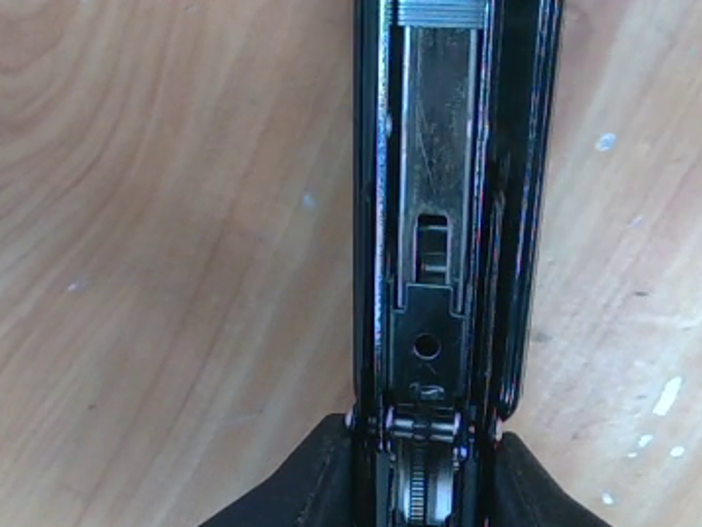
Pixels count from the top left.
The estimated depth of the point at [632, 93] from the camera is 14 centimeters.
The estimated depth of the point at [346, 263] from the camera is 15 centimeters.
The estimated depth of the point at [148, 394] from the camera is 16 centimeters.
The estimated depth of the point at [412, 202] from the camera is 12 centimeters.
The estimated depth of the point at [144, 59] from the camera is 14 centimeters.
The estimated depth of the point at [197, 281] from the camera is 15 centimeters.
